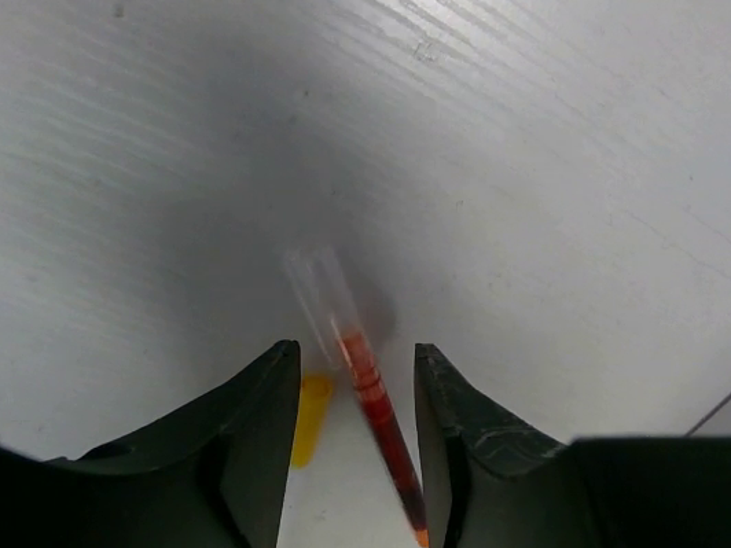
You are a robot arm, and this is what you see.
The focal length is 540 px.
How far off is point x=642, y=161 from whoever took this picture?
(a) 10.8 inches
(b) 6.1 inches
(b)
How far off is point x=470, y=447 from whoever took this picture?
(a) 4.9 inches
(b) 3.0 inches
(b)
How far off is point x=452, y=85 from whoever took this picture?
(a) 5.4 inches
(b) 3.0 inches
(a)
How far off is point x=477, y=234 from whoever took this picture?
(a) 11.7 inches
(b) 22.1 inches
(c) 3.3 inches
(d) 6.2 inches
(d)
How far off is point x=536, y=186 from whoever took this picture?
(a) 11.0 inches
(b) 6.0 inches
(b)
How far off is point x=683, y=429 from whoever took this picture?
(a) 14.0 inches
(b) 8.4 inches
(b)
